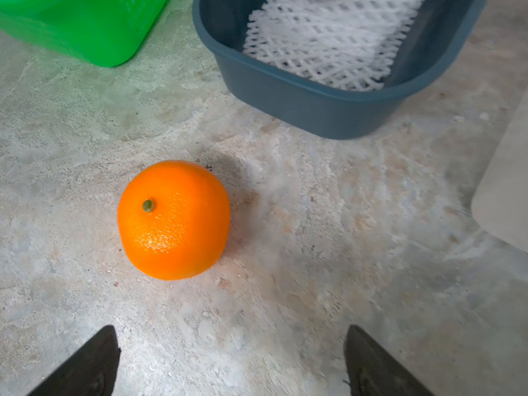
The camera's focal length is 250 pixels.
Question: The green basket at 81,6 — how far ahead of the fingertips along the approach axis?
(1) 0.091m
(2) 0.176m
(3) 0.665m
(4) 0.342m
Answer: 2

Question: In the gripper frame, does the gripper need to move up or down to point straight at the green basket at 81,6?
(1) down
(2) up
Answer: 2

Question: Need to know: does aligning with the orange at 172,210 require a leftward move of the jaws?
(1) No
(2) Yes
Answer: 2

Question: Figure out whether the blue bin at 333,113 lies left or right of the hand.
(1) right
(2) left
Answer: 1

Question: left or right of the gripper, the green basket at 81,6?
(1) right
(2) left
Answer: 2

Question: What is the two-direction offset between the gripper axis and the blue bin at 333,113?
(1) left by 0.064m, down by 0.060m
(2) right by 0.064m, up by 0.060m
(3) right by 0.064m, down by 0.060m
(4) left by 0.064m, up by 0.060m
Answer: 2

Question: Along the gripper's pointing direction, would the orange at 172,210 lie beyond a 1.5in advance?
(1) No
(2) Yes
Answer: 2

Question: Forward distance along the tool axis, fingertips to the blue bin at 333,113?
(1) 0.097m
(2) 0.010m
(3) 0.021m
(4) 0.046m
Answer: 1

